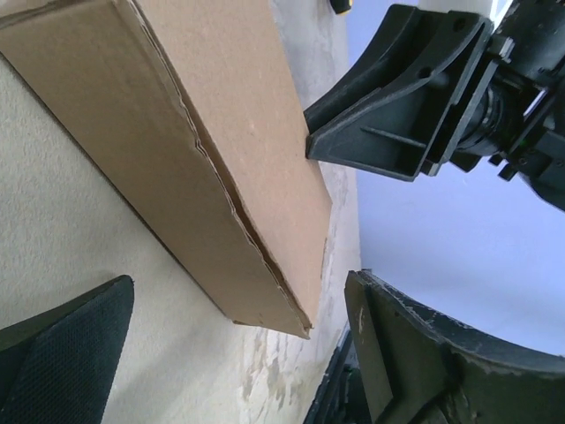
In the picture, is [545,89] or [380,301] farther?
[545,89]

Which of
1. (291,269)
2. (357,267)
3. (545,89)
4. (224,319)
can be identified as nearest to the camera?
(291,269)

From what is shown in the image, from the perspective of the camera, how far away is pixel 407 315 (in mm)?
106

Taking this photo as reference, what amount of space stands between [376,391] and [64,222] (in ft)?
0.38

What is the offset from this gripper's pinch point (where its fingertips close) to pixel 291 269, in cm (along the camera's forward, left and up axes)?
(2.8, -1.9, -0.1)

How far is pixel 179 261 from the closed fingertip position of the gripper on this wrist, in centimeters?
4.7

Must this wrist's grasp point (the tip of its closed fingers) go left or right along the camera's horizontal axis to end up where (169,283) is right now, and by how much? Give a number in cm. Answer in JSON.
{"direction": "left", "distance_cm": 3.9}

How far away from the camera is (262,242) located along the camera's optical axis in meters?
0.15

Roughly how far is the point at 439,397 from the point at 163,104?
0.10 m

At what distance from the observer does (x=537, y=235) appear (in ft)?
2.01

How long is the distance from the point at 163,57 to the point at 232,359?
18.9 cm

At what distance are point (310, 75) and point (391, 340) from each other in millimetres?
343

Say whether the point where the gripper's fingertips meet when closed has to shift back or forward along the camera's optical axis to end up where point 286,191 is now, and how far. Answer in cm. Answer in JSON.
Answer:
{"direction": "forward", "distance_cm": 2.8}

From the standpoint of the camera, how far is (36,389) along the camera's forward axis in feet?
0.28

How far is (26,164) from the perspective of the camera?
0.371ft

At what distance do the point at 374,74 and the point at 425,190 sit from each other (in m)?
0.46

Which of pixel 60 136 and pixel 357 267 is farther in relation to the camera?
pixel 357 267

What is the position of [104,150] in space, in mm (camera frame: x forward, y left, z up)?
(127, 61, 21)

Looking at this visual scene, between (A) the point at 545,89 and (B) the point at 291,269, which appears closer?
(B) the point at 291,269

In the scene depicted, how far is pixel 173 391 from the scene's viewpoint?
177 mm

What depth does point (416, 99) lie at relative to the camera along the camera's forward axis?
240 millimetres

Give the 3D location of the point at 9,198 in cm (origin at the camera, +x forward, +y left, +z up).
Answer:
(10.8, 8.1, 0.4)

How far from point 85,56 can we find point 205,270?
106 millimetres

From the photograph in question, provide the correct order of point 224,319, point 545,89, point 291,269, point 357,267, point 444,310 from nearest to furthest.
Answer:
point 291,269, point 224,319, point 545,89, point 357,267, point 444,310

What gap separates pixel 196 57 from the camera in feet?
0.36

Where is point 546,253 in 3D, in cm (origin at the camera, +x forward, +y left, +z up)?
(61.5, -41.3, -6.5)

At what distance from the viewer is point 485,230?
2.097ft
